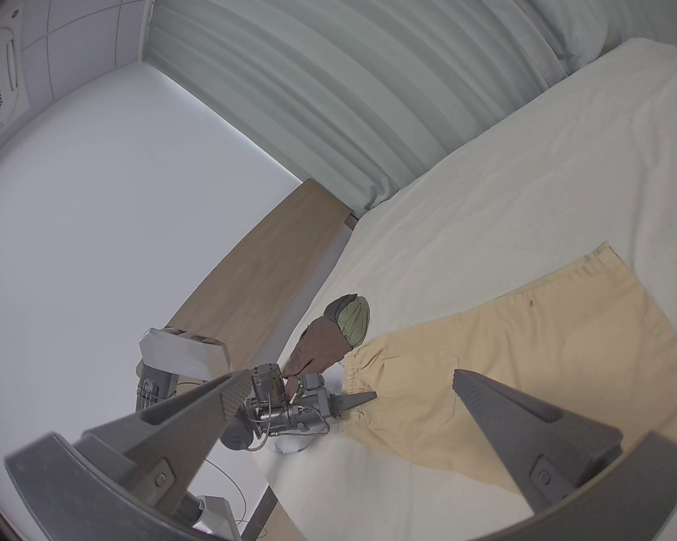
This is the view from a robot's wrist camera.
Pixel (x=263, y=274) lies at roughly 109 centimeters from the camera.
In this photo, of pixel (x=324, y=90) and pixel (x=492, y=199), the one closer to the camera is pixel (x=492, y=199).
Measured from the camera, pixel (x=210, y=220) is 109 centimeters away.
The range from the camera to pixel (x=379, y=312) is 58 centimeters.
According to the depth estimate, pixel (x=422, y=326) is 35 centimeters from the camera.
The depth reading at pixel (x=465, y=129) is 84 centimeters.
